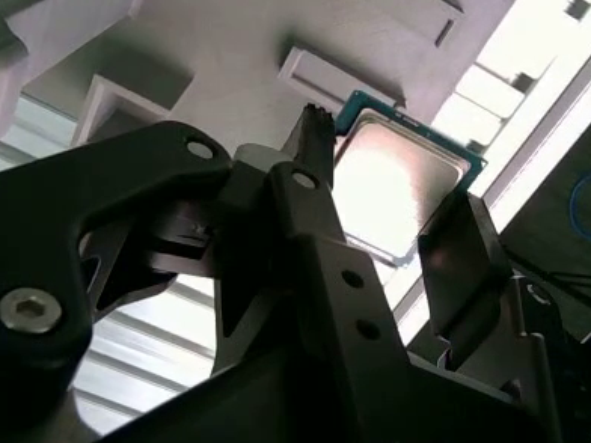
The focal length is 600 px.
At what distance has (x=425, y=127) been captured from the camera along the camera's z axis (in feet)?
0.489

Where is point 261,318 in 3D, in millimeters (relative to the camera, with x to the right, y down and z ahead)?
(-6, 16, 102)

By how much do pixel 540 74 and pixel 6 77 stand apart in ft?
0.744

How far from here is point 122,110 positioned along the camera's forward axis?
11.37 inches

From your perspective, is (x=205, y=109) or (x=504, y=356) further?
(x=205, y=109)

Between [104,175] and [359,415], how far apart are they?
0.182 feet

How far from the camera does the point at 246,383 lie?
0.250 ft

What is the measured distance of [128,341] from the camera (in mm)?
389

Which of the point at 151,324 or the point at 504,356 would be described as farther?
the point at 151,324

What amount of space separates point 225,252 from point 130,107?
19.2 cm

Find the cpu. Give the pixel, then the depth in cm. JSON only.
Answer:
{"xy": [407, 186], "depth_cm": 15.3}

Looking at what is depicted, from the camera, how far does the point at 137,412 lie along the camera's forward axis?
42.3 centimetres

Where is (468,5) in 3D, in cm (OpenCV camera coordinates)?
(7.5, -9.4, 25.3)

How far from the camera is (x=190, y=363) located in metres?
0.395

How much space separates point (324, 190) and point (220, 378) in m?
0.050

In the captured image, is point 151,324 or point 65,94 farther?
point 151,324

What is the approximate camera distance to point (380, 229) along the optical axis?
0.158 m

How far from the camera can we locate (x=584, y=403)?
0.088 m
